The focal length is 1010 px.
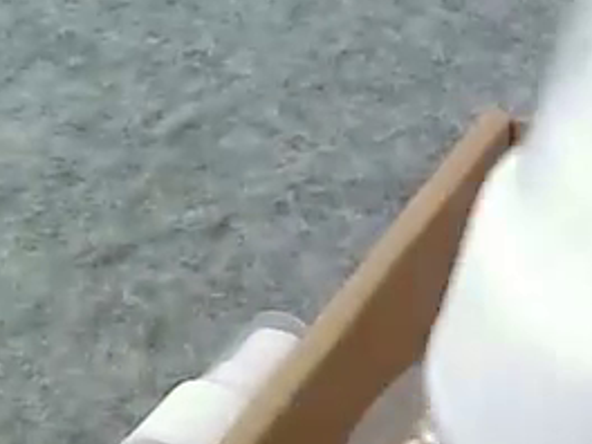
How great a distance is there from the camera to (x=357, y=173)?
0.803 ft

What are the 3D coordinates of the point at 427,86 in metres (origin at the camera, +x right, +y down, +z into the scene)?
(0.034, -0.035, 0.261)

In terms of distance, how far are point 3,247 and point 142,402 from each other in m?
0.05

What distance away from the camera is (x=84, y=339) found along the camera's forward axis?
0.22 m

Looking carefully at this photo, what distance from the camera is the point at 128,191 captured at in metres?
0.24

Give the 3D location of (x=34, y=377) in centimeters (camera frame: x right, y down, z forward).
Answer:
(-5.4, 3.2, 21.3)

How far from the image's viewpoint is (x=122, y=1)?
0.934ft

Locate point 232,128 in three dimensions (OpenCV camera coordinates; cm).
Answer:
(-1.5, -2.3, 25.5)

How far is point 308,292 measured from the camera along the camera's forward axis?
0.733 feet

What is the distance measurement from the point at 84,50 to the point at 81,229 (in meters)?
0.06

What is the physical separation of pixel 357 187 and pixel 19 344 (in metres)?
0.08

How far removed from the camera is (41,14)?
0.28 m

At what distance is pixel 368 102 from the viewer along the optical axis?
0.26 metres

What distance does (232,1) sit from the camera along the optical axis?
28.4 cm

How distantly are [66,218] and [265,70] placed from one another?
0.215 feet

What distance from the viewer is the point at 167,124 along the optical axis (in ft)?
0.84
